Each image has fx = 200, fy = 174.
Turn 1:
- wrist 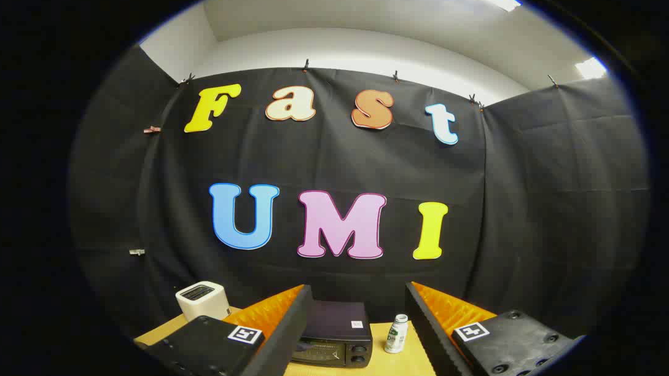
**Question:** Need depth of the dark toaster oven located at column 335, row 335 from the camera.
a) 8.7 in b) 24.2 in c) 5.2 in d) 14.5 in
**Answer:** d) 14.5 in

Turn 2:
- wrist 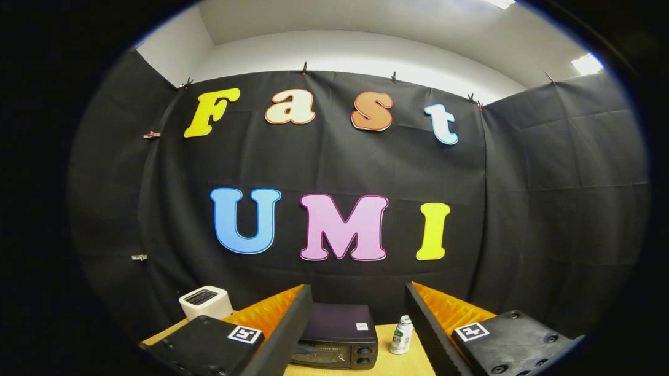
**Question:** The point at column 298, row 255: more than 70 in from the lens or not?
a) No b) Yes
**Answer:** a) No

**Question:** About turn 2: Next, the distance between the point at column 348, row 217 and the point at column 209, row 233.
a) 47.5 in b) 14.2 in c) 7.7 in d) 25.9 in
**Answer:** d) 25.9 in

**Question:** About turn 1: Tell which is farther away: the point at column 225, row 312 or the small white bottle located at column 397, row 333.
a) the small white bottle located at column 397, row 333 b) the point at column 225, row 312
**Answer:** b) the point at column 225, row 312

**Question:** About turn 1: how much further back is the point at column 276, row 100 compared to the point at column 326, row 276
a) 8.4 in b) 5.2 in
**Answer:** b) 5.2 in

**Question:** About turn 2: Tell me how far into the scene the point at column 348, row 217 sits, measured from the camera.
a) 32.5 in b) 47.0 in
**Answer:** a) 32.5 in

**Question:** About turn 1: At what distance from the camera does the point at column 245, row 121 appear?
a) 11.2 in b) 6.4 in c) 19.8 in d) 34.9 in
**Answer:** d) 34.9 in

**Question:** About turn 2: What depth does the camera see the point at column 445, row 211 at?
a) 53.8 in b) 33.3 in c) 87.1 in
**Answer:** b) 33.3 in

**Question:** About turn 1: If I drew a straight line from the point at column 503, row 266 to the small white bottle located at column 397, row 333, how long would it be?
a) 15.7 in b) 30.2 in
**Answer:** b) 30.2 in

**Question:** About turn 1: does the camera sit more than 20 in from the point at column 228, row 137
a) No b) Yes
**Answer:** b) Yes

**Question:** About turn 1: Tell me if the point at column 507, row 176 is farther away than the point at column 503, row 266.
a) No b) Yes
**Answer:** b) Yes

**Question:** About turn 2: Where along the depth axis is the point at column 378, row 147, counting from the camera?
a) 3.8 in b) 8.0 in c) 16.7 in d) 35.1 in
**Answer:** d) 35.1 in

